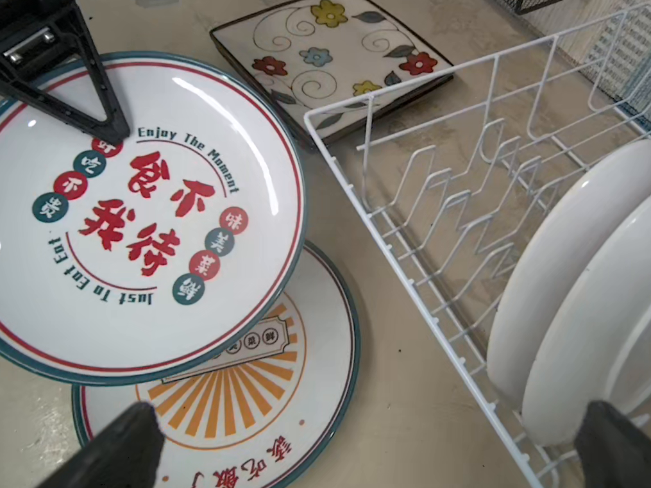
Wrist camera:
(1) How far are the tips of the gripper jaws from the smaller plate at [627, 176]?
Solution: Approximately 21.3 cm
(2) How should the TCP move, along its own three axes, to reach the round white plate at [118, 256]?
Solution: Left 15.2 cm / down 6.9 cm / forward 16.0 cm
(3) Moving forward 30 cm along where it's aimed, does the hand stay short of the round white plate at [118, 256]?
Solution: No
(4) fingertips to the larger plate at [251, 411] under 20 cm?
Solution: No
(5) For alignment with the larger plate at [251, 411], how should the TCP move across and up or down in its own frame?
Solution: Left 8.2 cm / down 18.5 cm
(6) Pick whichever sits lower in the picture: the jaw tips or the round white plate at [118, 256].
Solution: The jaw tips
